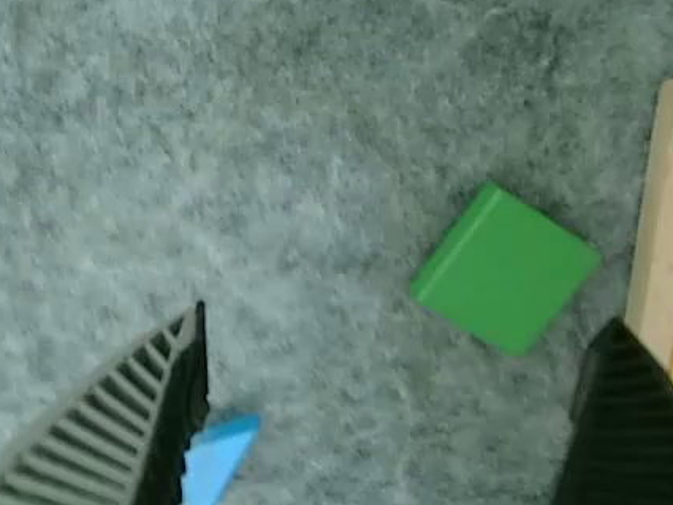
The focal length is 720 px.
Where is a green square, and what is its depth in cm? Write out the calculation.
Location: (505, 268)
Opposite edges: (462, 330), (545, 215)
Apparent span = √((545 - 462)² + (330 - 215)²) = 142 px
Actual span ≈ 3.4 cm
Depth = focal length · actual span / apparent span = 720 · 3.4 / 142 = 17.2 cm
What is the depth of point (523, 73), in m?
0.16
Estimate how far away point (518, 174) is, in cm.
16.9
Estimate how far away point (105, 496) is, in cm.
8.5
